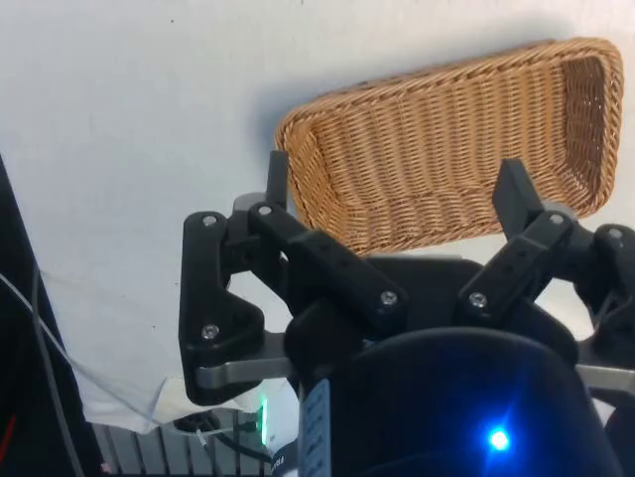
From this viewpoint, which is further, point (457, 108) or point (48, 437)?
point (48, 437)

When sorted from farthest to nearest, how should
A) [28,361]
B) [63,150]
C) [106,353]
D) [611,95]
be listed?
[28,361] > [106,353] > [63,150] > [611,95]

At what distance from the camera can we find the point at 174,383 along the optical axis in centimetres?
86.6

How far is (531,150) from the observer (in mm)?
604

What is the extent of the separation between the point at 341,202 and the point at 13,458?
873mm

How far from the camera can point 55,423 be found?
43.96 inches

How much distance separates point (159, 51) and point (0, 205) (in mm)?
264

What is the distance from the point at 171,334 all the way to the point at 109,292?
101 mm

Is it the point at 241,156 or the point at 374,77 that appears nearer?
the point at 374,77

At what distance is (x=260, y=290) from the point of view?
0.746 metres

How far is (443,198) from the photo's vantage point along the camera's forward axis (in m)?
0.631

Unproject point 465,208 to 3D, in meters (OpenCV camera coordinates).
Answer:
(0.152, -0.042, 0.625)

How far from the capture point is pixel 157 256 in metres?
0.706

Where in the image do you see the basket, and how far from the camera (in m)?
(447, 139), 0.592 m

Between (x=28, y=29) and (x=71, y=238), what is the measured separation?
240 millimetres

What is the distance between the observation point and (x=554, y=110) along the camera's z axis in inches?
22.67

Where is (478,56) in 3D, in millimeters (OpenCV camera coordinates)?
(143, -174, 547)

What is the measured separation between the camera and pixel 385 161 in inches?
23.85
